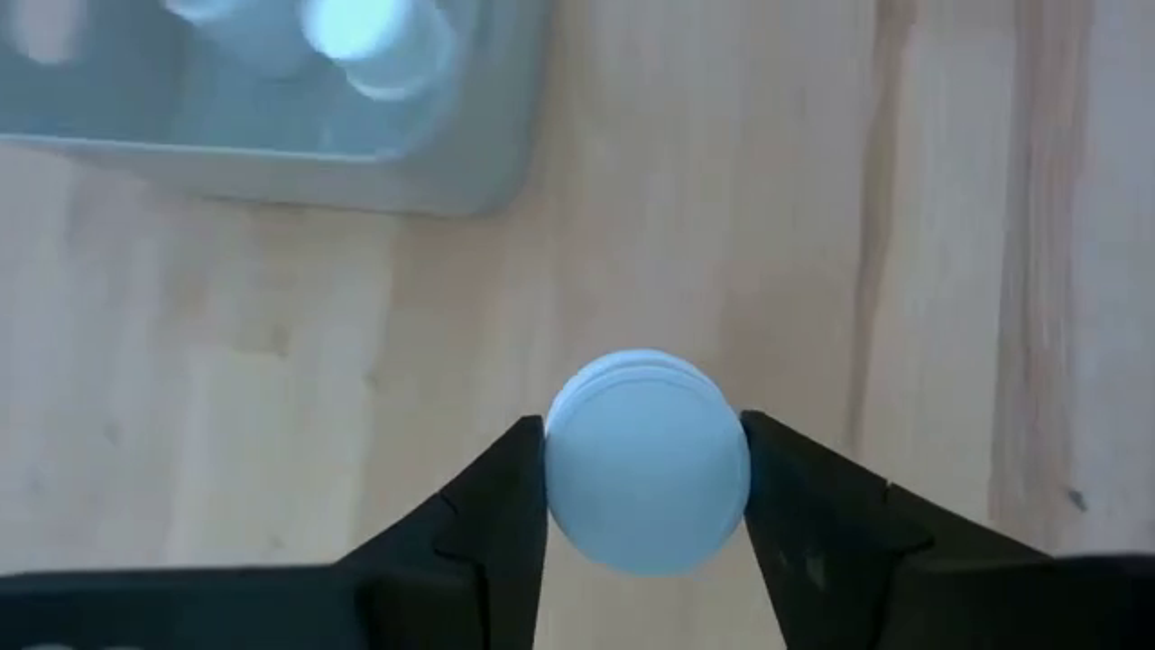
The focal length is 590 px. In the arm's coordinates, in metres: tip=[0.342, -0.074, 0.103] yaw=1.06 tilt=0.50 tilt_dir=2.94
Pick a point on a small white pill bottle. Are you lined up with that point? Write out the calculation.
Small white pill bottle: pixel (645, 464)
Going straight down, the gripper lands at: (636, 432)
Gap right in the picture: about 0.002 m
Gap up in the picture: about -0.004 m
Picture right, in the arm's axes = (cos(yaw), sin(yaw)) = (cos(1.06), sin(1.06)) = (0.489, 0.872)
Picture up, in the arm's axes = (-sin(yaw), cos(yaw)) = (-0.872, 0.489)
Move = gap right * picture right + gap up * picture up = 0.002 * (0.489, 0.872) + (-0.004) * (-0.872, 0.489) = (0.004, 0.000) m
Goal = tip + move = (0.342, -0.074) + (0.004, 0.000) = (0.346, -0.074) m
Distance to move = sqrt(0.004^2 + 0.000^2) = 0.004 m
Lined up (within 0.02 m)? 0.004 < 0.02, so yes
